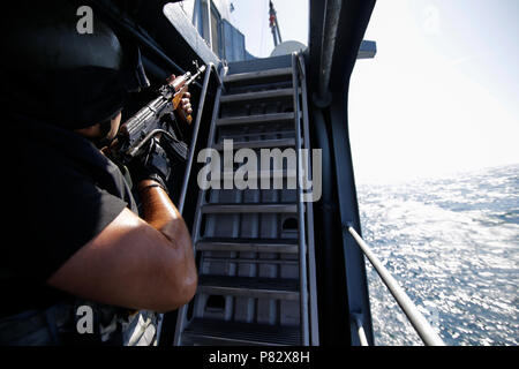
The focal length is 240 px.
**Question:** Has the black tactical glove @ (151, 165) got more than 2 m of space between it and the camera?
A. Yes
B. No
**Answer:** B

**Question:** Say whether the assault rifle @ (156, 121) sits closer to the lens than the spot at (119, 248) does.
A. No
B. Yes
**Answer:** A

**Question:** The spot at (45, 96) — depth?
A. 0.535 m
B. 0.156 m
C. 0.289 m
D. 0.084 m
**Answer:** A

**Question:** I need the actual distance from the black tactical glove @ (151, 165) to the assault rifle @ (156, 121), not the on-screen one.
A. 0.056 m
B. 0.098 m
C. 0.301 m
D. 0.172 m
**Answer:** C

